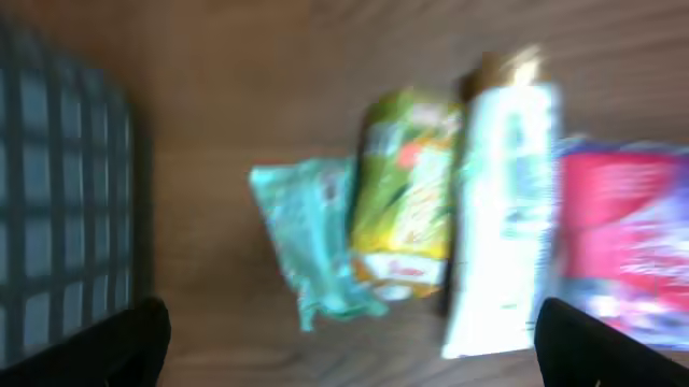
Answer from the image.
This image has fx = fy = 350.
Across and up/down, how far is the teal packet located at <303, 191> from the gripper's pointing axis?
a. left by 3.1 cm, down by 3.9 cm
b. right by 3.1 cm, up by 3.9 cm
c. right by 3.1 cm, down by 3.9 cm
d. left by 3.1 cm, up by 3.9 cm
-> a
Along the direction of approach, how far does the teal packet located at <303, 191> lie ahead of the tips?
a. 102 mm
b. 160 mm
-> b
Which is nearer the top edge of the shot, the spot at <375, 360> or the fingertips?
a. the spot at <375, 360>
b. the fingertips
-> b
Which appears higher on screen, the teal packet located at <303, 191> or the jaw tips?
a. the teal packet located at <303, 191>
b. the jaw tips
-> a
